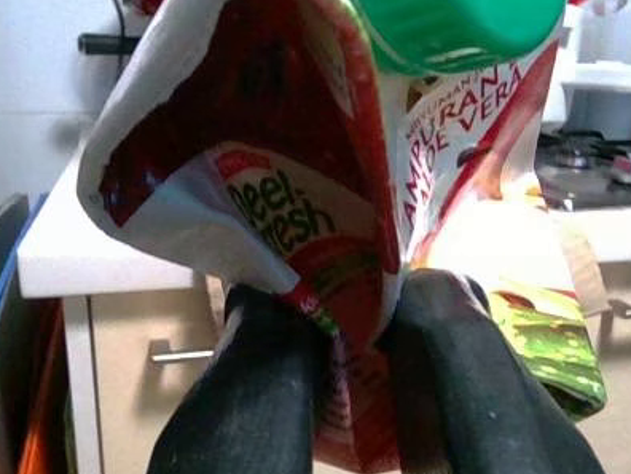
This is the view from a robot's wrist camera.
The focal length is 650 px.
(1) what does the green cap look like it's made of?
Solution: It looks like plastic.
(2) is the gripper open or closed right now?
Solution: It's closed on the crumpled packaging.
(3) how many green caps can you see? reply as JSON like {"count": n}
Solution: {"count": 1}
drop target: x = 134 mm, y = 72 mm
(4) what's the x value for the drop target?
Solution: The drop target's x value is 134 mm.
(5) the depth at the spot at (297, 166)? (in mm) A rough figure will do.
Solution: 76 mm
(6) Depth to the point at (263, 197), please. (in mm) A rough figure will do.
Solution: 79 mm
(7) I'd like the distance from the camera to the point at (577, 198). (in mm) A rough figure will do.
Solution: 660 mm
(8) How much distance separates the camera from the point at (619, 115)? (in mm) A rough figure will do.
Solution: 991 mm
